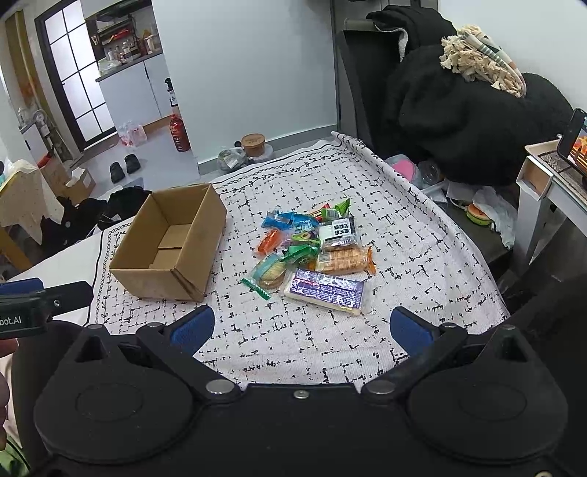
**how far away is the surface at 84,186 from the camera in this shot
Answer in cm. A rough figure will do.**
151 centimeters

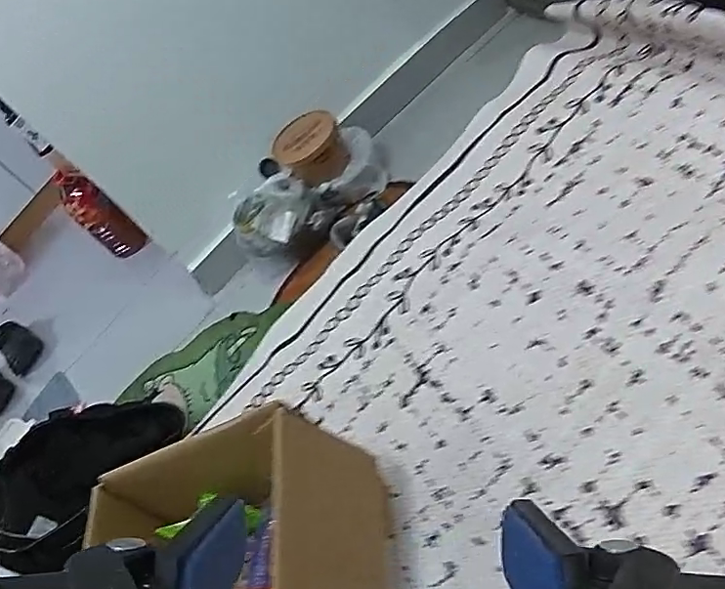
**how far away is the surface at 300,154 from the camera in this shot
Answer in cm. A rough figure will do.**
131 centimeters

